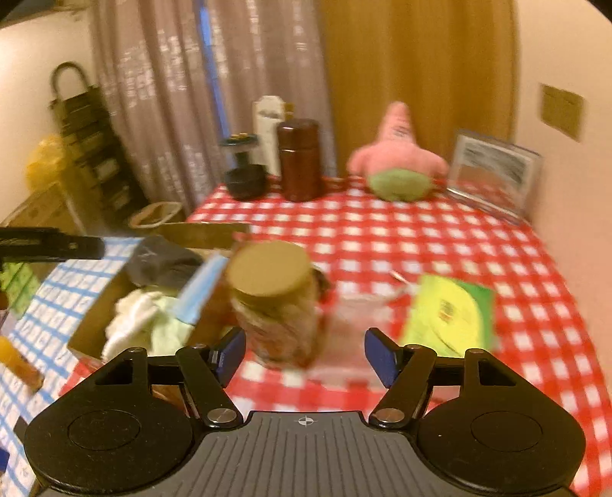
Input: Give me the range from the camera to the surface at x=375, y=47. Tell me briefly.
Output: It's about 0.533 m away.
Input: Answer this for the image: the surface at x=374, y=395 closer to the camera than the surface at x=160, y=190?
Output: yes
Input: Using depth, how far is the surface at x=160, y=190 from the surface at x=374, y=395? Tell me briefly.
Output: It's about 2.253 m.
Input: Which is the more faraway one, the surface at x=152, y=275 or the surface at x=160, y=80? Tell me briefly.
Output: The surface at x=160, y=80 is the farther one.
Input: Does the surface at x=252, y=402 or the surface at x=526, y=299 sit farther from the camera? Tell me briefly.
Output: The surface at x=526, y=299 sits farther back.
